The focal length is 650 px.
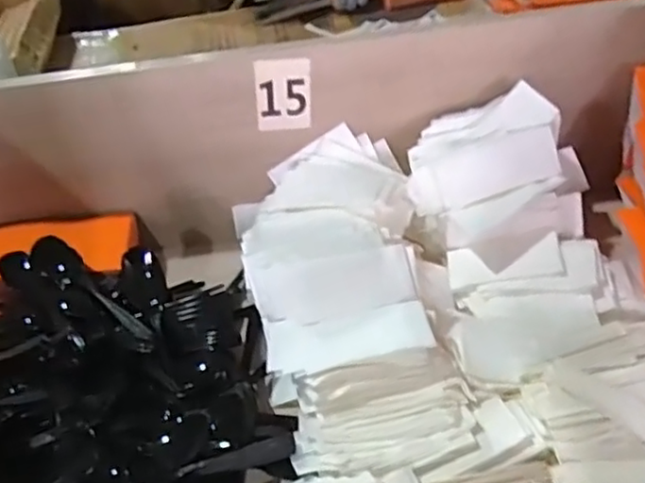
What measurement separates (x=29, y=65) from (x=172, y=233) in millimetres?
422

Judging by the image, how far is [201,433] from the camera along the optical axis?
1.668ft

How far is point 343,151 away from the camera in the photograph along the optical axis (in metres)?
0.62

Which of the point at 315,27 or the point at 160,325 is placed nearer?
the point at 160,325

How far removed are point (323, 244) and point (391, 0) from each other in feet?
2.35

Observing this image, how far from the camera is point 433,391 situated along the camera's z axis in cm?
49.8

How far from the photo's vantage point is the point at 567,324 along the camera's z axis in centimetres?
55.8

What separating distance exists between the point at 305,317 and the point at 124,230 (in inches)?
8.90

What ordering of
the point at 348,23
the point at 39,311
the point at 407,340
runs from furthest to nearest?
the point at 348,23 > the point at 39,311 > the point at 407,340

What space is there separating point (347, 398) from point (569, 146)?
33.6 cm

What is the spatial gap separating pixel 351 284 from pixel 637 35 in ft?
1.18

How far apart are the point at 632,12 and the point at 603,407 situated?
1.168 feet

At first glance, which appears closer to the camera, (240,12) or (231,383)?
(231,383)

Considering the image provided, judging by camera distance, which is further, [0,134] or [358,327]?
[0,134]

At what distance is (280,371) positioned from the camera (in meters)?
0.49

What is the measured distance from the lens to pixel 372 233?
55.3 centimetres

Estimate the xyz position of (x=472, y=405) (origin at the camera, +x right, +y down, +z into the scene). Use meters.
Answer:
(0.115, 0.126, 0.504)

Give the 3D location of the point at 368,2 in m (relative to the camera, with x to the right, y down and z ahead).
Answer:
(0.074, -0.385, 1.052)

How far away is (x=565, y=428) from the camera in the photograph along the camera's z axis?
473 millimetres

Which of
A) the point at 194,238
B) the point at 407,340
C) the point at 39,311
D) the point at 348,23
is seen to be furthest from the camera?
the point at 348,23

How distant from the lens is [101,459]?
463 millimetres

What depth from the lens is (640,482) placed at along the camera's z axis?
442 mm

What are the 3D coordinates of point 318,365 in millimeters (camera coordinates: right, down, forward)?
(-3, 93, 486)
